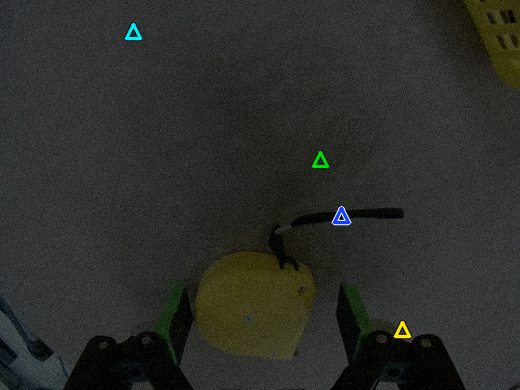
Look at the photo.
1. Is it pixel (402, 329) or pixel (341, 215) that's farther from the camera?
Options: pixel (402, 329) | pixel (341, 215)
pixel (402, 329)
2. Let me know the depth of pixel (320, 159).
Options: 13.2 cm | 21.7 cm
13.2 cm
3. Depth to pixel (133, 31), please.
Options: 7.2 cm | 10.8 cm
10.8 cm
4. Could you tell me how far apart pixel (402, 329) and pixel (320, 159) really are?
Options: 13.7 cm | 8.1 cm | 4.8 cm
13.7 cm
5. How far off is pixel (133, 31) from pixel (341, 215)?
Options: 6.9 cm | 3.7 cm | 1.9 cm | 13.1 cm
13.1 cm
